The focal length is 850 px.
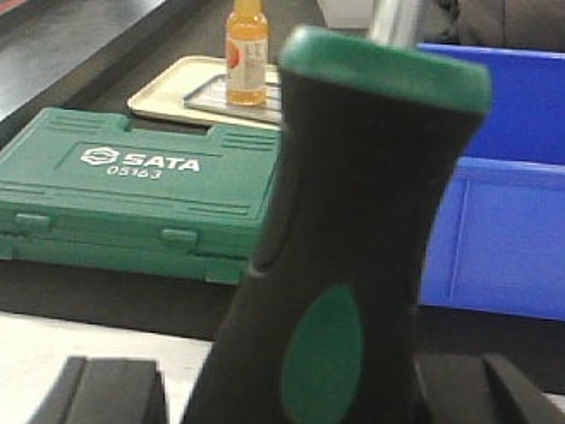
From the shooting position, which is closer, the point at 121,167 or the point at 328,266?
the point at 328,266

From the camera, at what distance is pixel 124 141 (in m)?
1.012

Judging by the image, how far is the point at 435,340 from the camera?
2.767 feet

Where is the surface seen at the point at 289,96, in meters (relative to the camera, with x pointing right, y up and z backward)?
(0.001, 0.013, -0.094)

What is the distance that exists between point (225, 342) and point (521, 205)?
2.350 feet

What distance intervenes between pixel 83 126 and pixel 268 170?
0.253 meters

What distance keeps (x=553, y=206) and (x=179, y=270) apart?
0.375 m

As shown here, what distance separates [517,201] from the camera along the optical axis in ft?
2.558

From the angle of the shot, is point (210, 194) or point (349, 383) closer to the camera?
point (349, 383)

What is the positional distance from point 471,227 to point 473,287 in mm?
68

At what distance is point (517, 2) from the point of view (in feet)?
4.784

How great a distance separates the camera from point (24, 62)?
1390mm

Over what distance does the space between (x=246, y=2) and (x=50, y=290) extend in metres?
0.551

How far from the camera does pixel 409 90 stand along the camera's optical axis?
0.087 metres

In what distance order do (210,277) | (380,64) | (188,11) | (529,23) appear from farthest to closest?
(188,11)
(529,23)
(210,277)
(380,64)

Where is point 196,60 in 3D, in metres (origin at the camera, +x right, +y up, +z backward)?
(-0.148, 0.261, -1.461)

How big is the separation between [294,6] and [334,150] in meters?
1.805

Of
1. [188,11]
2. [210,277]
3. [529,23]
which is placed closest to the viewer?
[210,277]

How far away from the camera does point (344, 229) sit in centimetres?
9.3

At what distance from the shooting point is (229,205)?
0.885 m

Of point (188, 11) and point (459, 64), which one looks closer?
point (459, 64)

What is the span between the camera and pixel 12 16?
62.62 inches

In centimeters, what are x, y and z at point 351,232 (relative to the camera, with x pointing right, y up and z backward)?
(0.8, -0.2, -9.3)
